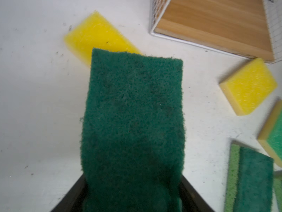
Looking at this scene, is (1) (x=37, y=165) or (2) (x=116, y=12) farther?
(2) (x=116, y=12)

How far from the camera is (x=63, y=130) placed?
0.153 m

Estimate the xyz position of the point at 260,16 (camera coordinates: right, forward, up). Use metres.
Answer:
(0.286, 0.307, 0.201)

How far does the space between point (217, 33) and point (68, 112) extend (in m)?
0.310

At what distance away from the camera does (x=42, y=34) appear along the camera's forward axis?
0.539 ft

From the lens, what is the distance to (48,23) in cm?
16.9

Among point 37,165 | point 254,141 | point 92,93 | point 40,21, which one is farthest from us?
point 254,141

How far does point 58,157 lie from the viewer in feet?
0.479

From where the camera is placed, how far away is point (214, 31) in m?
0.253

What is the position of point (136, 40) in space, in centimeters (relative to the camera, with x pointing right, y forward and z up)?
(-0.8, 21.2, 11.0)

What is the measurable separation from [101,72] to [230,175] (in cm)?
26.2

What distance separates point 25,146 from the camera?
5.44 inches

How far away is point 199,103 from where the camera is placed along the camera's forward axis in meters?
0.230

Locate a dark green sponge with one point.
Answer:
(133,119)

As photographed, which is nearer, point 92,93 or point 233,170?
point 92,93

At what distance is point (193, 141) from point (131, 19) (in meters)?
0.232

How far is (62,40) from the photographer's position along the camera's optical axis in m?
0.171

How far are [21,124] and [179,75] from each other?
7.63 inches
